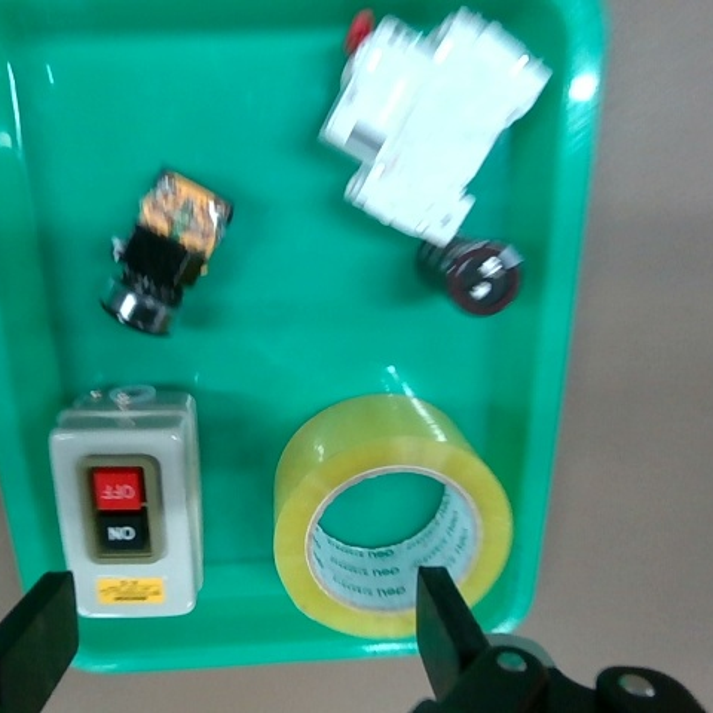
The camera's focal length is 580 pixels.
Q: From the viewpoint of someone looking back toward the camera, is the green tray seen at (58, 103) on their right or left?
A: right
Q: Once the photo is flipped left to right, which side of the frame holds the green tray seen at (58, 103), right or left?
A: right
